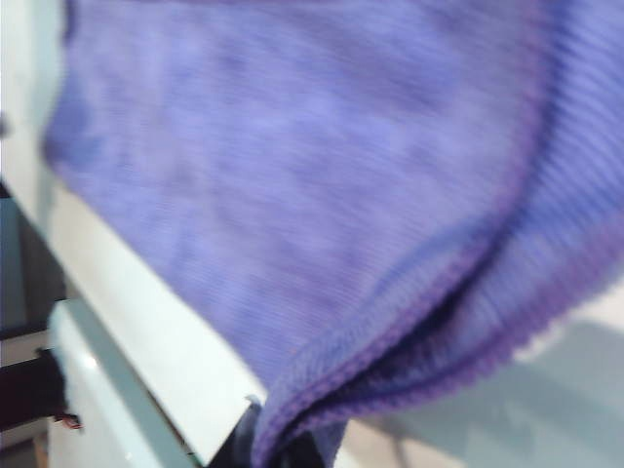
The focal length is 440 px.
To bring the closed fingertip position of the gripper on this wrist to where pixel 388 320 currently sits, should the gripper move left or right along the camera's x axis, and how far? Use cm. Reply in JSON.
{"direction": "right", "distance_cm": 2.7}

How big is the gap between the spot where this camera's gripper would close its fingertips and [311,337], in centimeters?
4.6

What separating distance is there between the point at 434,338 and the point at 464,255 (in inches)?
0.87

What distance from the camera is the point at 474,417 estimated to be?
4.47 inches

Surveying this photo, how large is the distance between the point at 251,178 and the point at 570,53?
0.331ft

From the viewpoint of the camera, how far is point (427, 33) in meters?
0.10

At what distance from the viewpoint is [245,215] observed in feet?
0.52

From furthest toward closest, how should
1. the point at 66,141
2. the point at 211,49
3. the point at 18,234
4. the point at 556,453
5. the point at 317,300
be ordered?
the point at 18,234 → the point at 66,141 → the point at 211,49 → the point at 317,300 → the point at 556,453

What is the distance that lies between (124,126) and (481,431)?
206mm

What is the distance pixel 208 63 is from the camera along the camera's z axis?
0.16 metres

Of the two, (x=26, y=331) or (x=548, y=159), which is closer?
(x=548, y=159)

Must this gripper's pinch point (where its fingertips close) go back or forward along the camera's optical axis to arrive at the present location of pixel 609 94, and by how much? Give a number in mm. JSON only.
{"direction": "back", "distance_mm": 21}

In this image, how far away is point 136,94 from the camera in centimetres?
20.7

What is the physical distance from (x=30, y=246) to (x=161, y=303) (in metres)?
3.51

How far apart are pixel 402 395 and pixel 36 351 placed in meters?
0.49

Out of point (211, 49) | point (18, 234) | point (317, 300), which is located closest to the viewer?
point (317, 300)

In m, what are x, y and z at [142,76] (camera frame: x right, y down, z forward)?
(-0.077, -0.069, 0.197)

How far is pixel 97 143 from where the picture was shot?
24.7 cm

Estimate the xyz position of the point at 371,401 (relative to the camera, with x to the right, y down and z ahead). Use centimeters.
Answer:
(1.4, 4.3, 11.4)

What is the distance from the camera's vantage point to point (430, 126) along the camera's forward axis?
99 millimetres

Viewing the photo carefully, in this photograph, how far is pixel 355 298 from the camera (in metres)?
0.13

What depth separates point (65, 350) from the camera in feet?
1.38

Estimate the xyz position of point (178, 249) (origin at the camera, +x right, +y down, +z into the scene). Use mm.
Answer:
(-61, 7, 195)

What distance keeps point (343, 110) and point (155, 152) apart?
0.12m

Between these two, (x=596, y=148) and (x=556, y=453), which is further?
(x=556, y=453)

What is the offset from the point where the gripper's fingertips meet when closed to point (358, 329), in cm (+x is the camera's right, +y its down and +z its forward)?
(2.0, -1.1, 2.5)

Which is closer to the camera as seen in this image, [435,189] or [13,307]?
[435,189]
